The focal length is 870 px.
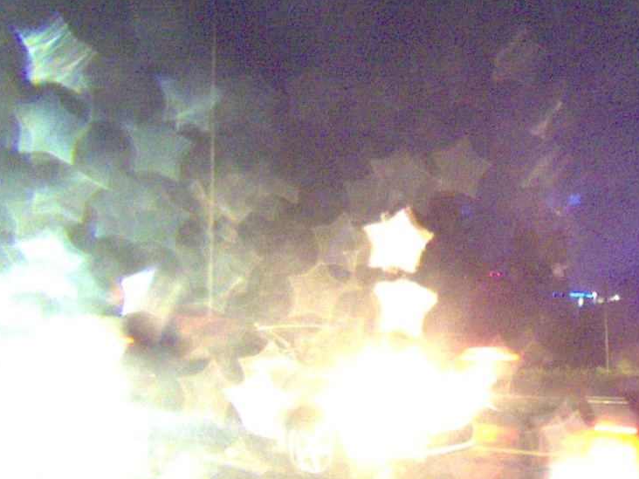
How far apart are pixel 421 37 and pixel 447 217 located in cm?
4105

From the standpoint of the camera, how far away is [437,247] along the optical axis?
42600 mm

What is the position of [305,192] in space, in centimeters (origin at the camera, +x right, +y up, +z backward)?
(-70, 262, -5168)

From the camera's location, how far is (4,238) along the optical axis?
68147mm

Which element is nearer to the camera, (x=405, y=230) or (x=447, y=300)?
(x=447, y=300)

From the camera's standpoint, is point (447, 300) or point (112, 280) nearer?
point (447, 300)

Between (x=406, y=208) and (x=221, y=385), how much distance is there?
36.3 m

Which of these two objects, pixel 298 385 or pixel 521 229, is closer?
pixel 298 385

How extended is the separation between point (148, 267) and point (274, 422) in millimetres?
51336

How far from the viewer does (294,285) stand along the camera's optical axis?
49.3 m

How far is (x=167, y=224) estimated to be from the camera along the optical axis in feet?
193

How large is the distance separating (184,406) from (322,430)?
199 cm

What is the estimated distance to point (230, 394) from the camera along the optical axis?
853 cm

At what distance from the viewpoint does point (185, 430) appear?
354 inches

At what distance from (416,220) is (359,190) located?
5.31m

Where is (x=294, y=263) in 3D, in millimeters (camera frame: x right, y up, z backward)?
(-1370, -1422, -51806)

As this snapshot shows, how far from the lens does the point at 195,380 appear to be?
8942 millimetres

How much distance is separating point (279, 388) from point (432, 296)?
3512 centimetres

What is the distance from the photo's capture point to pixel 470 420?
25.9 feet

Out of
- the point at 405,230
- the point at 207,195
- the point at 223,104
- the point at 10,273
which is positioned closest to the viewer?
the point at 223,104

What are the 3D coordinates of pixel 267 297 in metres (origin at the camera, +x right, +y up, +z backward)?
(-2.84, -3.14, -49.49)

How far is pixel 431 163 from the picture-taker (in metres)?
44.9

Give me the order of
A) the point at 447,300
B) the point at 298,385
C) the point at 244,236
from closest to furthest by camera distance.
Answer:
the point at 298,385 < the point at 447,300 < the point at 244,236
